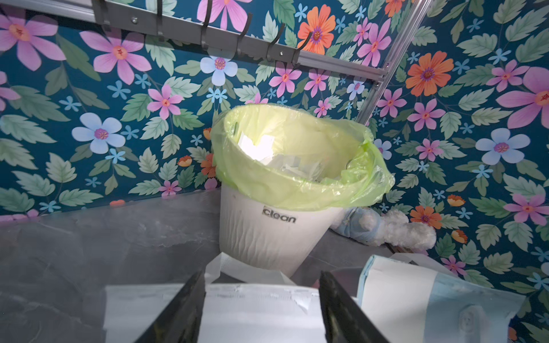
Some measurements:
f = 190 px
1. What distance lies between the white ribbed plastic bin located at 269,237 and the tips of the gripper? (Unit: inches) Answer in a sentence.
The white ribbed plastic bin located at 269,237 is located 8.9 inches from the end effector's fingertips.
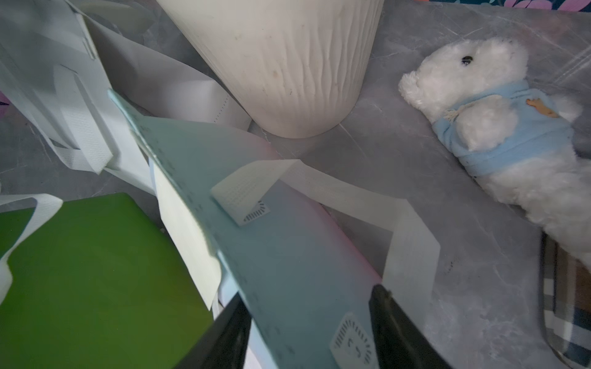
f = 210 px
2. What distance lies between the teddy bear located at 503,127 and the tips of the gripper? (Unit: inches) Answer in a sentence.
The teddy bear located at 503,127 is located 8.8 inches from the end effector's fingertips.
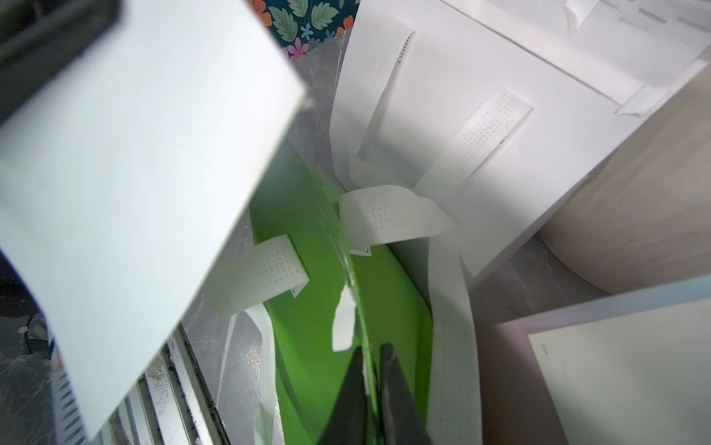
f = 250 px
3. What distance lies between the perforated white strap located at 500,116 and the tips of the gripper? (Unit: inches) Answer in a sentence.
The perforated white strap located at 500,116 is located 5.8 inches from the end effector's fingertips.
